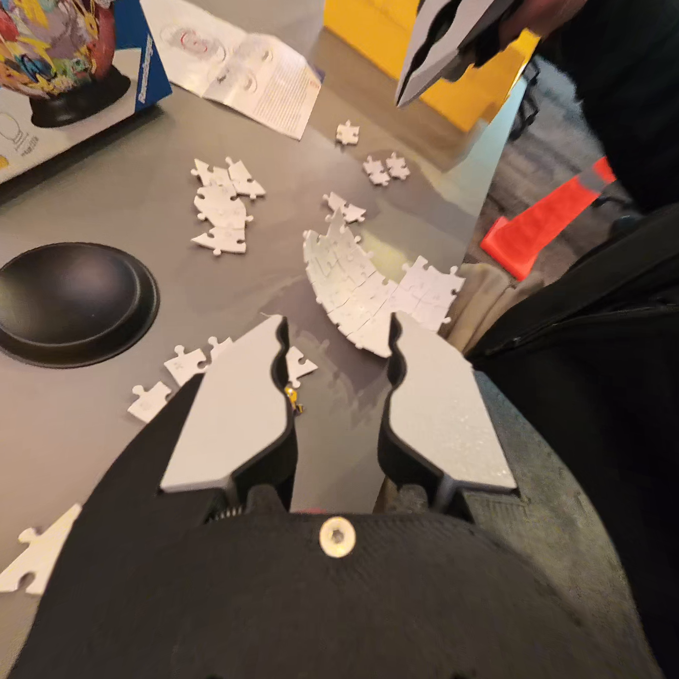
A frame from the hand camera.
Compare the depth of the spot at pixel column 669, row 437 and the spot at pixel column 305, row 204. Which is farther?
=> The more distant is the spot at pixel column 305, row 204.
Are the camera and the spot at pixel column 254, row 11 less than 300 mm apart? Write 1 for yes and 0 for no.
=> 0
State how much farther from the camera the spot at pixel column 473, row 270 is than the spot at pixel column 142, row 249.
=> That's about 163 mm.
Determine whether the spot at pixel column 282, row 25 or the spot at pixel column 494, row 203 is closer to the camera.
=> the spot at pixel column 282, row 25
